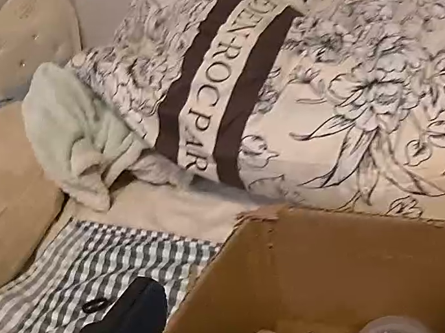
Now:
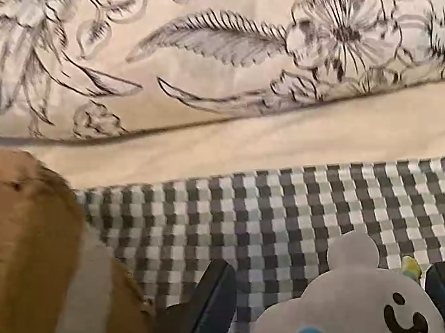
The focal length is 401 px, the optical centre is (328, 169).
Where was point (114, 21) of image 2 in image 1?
[435, 145]
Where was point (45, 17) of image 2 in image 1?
[379, 127]
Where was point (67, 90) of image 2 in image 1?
[392, 184]
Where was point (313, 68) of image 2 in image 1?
out of view
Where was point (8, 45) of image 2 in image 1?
[347, 140]
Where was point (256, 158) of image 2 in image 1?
out of view
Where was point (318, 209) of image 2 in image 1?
out of view
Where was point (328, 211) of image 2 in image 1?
out of view
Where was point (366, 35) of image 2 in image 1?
out of view
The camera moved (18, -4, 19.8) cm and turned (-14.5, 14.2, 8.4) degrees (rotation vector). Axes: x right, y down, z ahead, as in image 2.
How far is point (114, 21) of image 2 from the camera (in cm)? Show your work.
Same point in image 1: (435, 145)
Lens distortion: too large to triangulate
Depth: about 29.2 cm
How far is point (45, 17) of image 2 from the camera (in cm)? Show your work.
Same point in image 1: (379, 127)
Lens distortion: too large to triangulate
Depth: about 27.6 cm
